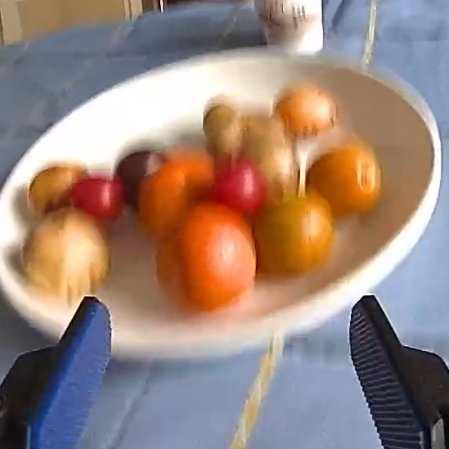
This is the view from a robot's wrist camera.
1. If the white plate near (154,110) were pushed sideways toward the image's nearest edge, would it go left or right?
Left
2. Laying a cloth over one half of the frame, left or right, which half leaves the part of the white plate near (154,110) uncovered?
Right
